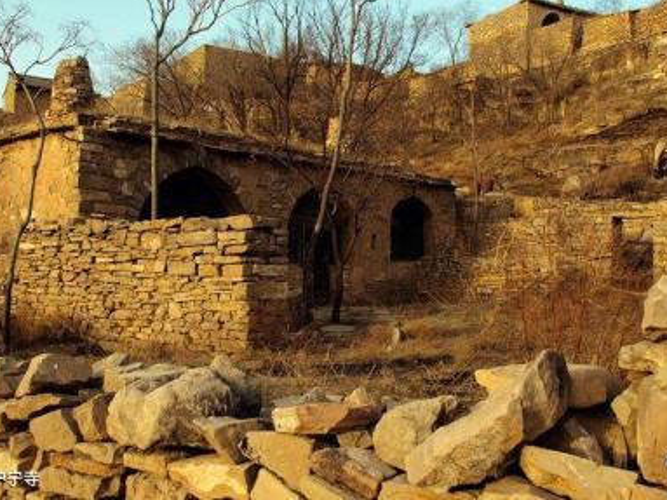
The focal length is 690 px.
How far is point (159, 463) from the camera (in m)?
3.27
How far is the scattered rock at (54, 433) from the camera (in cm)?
375.2
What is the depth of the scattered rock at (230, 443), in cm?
301.4
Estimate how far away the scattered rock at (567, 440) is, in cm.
239.2
